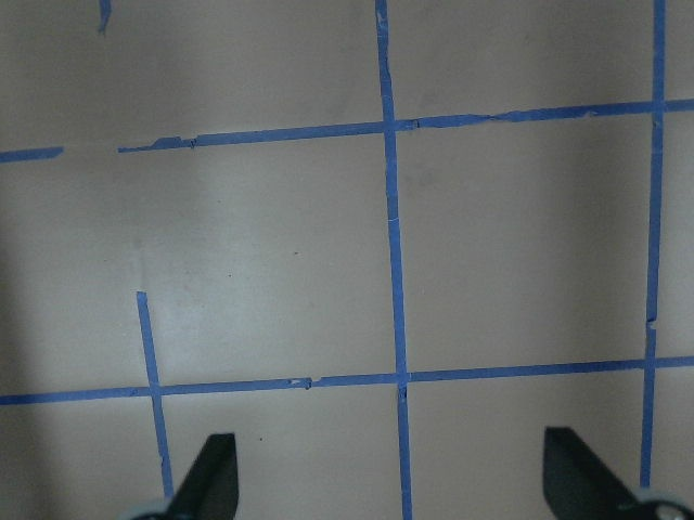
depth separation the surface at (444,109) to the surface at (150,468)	3 inches
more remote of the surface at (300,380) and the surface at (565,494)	The surface at (300,380)
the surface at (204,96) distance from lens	18 inches
